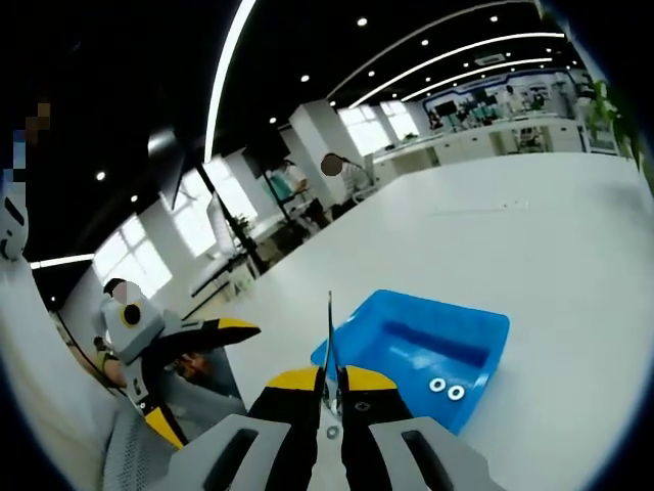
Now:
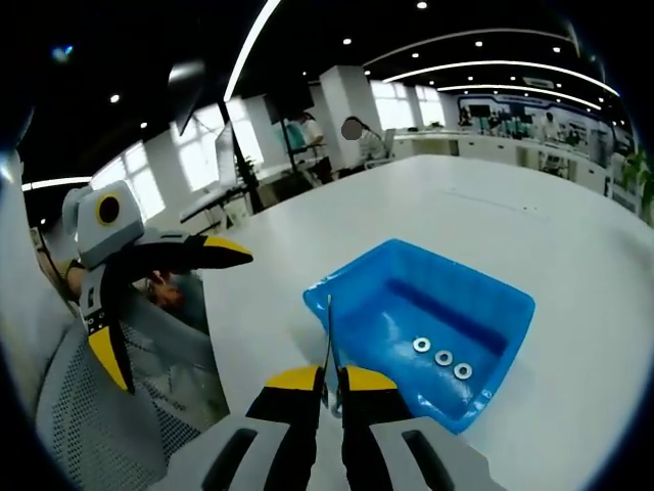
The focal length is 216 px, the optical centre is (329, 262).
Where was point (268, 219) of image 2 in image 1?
[272, 280]
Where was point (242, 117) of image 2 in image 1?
[227, 175]
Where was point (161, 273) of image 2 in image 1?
[189, 355]
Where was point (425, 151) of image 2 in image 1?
[406, 170]
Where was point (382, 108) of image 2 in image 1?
[356, 135]
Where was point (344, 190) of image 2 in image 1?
[338, 234]
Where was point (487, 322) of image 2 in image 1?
[474, 343]
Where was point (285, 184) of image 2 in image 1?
[283, 234]
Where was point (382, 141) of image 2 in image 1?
[364, 169]
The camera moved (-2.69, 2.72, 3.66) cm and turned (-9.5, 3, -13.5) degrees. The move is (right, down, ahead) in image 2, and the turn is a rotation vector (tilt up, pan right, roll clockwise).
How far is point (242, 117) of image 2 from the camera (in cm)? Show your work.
Same point in image 1: (227, 175)
Lens distortion: too large to triangulate
Depth: about 315.9 cm
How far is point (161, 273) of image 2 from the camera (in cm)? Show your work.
Same point in image 1: (189, 355)
Lens distortion: too large to triangulate
Depth: about 17.8 cm
